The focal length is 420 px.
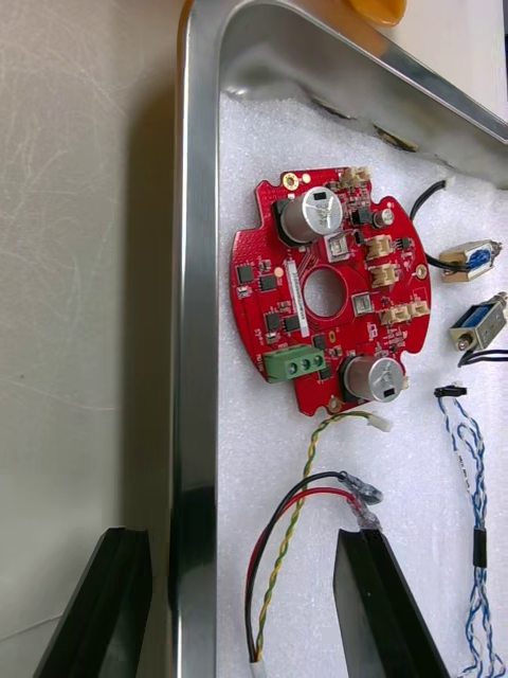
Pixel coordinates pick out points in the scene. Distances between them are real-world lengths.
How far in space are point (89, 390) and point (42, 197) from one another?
0.182ft

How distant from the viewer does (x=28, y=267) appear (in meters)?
0.11

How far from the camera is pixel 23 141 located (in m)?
0.11

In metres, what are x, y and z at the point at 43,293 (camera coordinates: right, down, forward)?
(-0.055, -0.012, 0.114)

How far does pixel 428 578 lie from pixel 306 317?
0.16m

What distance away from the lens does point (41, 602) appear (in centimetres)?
11.2

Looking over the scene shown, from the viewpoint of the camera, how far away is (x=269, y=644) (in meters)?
0.15

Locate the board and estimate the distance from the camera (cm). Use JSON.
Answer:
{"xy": [323, 298], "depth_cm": 16.7}

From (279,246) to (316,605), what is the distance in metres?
0.14

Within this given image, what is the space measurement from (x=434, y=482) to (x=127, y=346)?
0.18 m

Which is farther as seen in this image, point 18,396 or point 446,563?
point 446,563

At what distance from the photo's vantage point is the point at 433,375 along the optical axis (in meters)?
0.22

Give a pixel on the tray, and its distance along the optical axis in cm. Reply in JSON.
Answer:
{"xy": [196, 318], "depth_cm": 11.0}

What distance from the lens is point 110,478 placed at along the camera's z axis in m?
0.12

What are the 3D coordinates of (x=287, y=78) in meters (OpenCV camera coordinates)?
(0.016, -0.099, 0.157)

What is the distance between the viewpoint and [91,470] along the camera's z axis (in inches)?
4.74

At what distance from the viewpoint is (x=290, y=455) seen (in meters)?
0.16

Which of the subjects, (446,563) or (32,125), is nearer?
(32,125)
